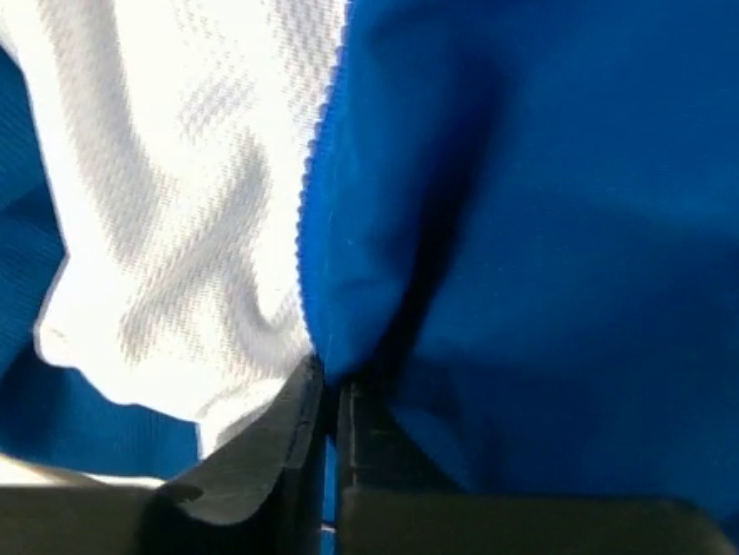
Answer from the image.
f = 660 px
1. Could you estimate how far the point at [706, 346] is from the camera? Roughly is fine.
The depth is 12 centimetres.
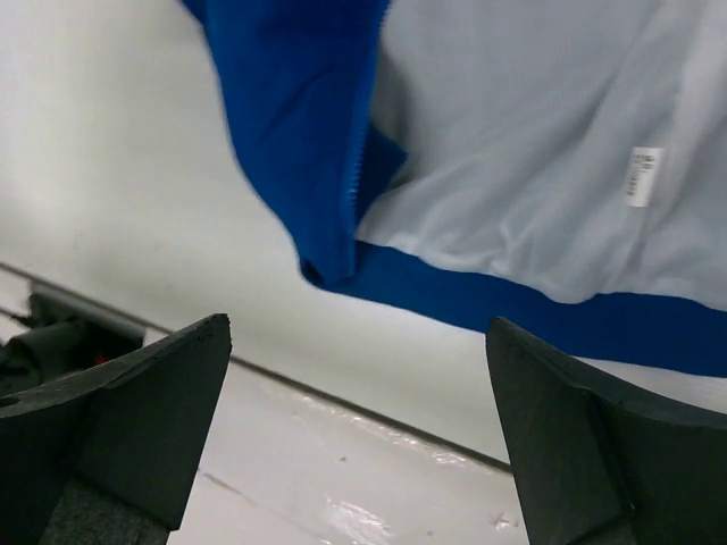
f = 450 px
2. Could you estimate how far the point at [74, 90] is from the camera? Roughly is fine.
The depth is 42 centimetres.
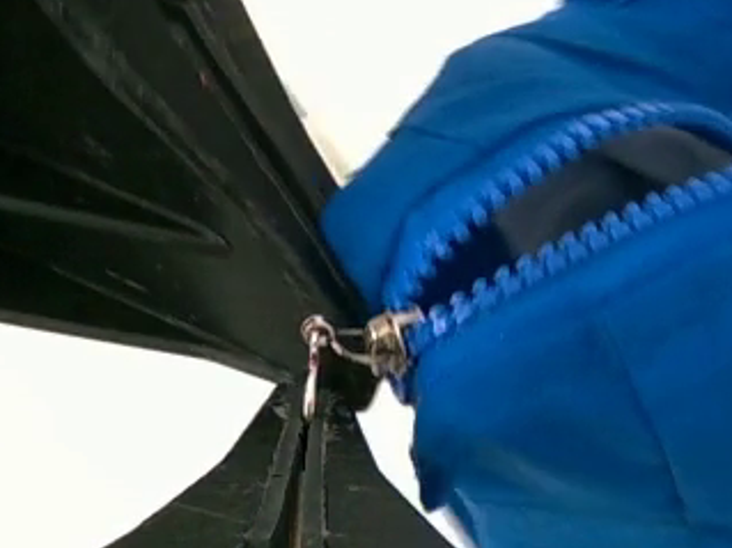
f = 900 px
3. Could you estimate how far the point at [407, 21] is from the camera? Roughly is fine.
The depth is 41 centimetres.
